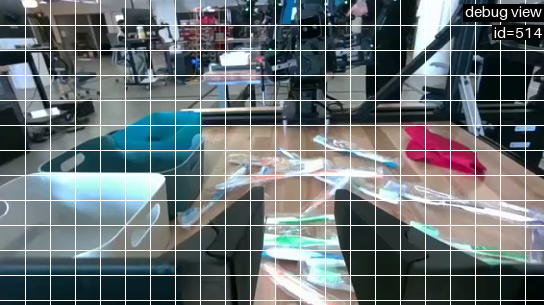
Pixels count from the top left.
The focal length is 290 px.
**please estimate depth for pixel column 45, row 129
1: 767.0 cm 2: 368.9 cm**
2

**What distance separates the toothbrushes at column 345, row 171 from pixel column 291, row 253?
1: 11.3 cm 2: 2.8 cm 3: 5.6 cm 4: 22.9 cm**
4

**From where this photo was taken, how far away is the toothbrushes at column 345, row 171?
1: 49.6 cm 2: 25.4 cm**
1

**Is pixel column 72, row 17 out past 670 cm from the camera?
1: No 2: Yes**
1

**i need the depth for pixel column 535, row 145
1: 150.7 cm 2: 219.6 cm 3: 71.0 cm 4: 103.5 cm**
3

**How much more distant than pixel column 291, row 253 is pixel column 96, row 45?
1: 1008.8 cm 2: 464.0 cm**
2

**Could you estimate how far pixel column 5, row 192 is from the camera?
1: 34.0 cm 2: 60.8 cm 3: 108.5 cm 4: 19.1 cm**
1

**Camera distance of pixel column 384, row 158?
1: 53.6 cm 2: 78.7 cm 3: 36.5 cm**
1

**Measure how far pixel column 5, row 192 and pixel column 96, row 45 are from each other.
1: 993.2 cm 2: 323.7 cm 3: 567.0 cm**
3

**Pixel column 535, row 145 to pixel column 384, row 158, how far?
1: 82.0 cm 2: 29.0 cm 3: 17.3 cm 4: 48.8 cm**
4

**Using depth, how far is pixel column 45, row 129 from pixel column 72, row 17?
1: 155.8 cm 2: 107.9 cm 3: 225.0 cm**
3

